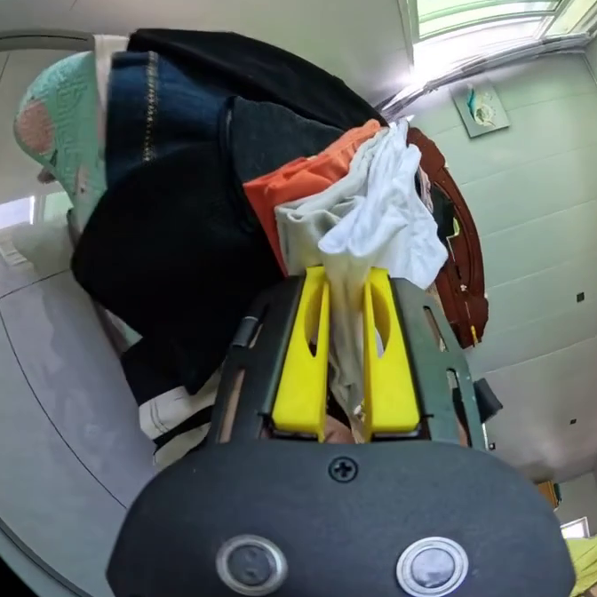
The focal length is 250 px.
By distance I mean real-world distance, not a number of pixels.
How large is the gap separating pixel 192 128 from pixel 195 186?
54 mm

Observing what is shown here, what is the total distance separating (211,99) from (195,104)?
1.9cm

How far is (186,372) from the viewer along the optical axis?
0.162 m

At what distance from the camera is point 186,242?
161 mm

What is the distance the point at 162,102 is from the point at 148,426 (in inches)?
9.74

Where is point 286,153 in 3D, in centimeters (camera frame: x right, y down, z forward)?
(-1.4, -12.6, 19.8)

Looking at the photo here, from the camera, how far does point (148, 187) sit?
0.154 m

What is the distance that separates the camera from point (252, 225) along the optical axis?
17.6cm

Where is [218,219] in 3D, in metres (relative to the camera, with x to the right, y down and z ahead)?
(-0.057, -0.054, 0.169)

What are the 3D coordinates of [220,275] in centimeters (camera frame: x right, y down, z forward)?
(-5.5, -1.5, 17.3)

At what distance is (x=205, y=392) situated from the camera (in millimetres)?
169

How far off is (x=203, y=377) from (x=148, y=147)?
16.9 centimetres

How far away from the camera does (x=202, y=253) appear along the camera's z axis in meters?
0.164

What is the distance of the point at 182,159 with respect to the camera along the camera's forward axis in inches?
6.31

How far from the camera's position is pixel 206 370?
0.163 metres

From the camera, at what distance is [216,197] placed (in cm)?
17.0

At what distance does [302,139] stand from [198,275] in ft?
0.531
